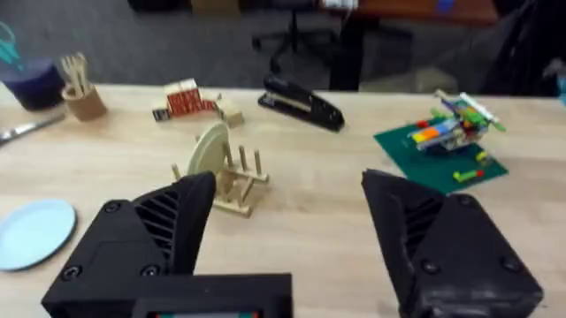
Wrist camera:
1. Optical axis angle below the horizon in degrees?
47
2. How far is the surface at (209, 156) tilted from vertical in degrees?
4
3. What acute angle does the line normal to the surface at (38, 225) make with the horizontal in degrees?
89
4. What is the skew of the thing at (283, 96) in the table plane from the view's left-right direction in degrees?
31
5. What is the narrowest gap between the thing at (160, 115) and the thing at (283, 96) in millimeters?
177
